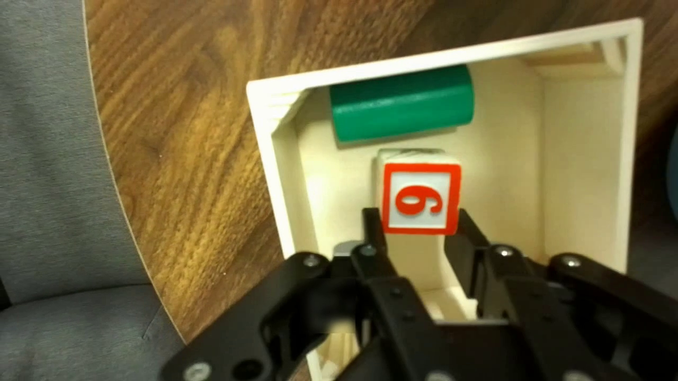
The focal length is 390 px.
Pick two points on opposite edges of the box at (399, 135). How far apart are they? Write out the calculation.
Physical size ~ 14.9 cm
Edge pixels: (255, 129), (634, 145)
Size in the image = sqrt((634 - 255)**2 + (145 - 129)**2) = 379 px
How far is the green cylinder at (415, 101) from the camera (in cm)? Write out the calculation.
Physical size ~ 6.1 cm
Edge pixels: (332, 115), (473, 93)
Size in the image = sqrt((473 - 332)**2 + (115 - 93)**2) = 143 px
Distance from the camera = focal length * physical size / size in the image = 390 * 6.1 / 143 = 16.6 cm
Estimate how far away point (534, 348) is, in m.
0.077
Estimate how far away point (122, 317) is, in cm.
85.7
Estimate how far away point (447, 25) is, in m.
0.184
